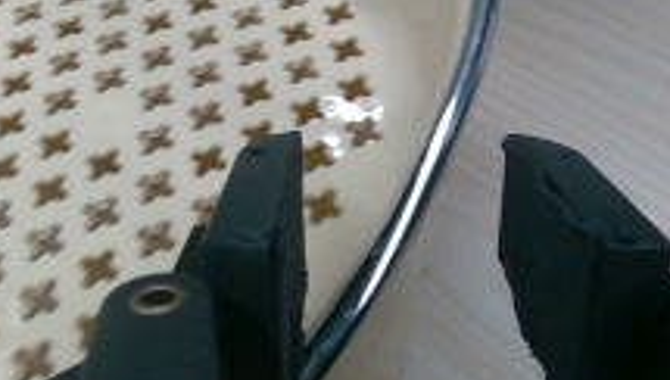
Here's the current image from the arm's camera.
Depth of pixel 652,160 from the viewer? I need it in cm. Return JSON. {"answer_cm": 24.7}
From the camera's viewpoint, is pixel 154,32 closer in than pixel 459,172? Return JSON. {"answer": true}
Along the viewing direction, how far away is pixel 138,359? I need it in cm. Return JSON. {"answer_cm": 6.2}
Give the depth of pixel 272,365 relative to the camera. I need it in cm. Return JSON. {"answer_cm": 7.8}
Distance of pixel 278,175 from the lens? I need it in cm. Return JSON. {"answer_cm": 8.9}
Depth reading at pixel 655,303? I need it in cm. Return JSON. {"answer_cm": 7.4}
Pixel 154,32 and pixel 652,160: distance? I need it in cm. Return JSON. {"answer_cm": 18.1}
